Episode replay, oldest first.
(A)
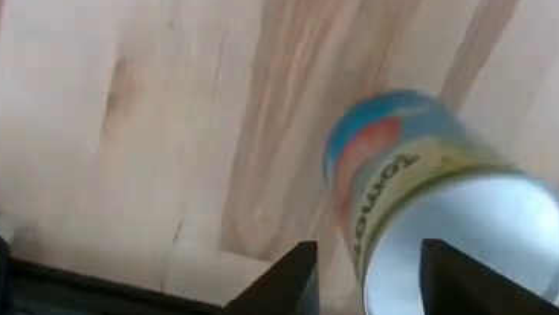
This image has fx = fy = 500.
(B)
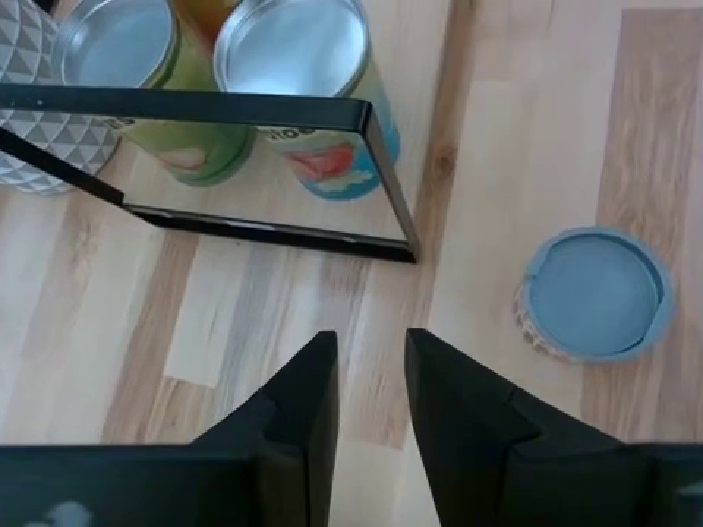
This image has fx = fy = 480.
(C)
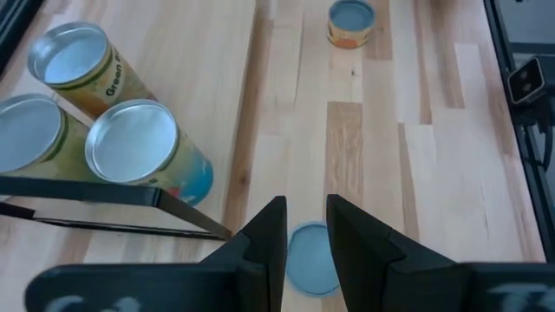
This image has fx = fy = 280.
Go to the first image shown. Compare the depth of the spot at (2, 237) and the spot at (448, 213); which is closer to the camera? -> the spot at (448, 213)
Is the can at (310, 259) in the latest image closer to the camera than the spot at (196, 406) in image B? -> yes
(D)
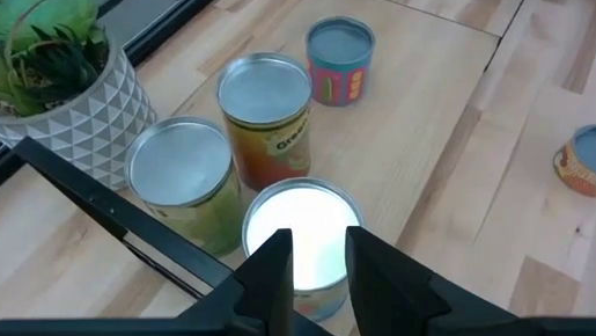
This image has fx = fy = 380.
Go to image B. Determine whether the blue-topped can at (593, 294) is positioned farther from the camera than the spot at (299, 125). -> yes
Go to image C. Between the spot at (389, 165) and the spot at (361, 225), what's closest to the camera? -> the spot at (361, 225)
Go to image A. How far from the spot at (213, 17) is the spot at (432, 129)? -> 9.9 cm
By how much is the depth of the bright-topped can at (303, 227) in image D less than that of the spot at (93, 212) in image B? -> 16.3 cm
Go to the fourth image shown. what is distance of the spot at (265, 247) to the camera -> 9.0 cm
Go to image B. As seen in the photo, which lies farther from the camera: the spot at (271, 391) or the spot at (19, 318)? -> the spot at (19, 318)
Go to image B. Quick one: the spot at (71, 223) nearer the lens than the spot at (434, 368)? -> no
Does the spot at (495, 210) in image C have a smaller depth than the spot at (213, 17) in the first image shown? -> no
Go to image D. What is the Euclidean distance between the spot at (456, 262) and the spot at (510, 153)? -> 14.5 cm
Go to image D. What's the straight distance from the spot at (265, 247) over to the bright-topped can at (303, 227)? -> 12.7 cm
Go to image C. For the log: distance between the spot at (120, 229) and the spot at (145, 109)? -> 17.1 cm
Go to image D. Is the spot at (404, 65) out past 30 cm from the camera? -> yes
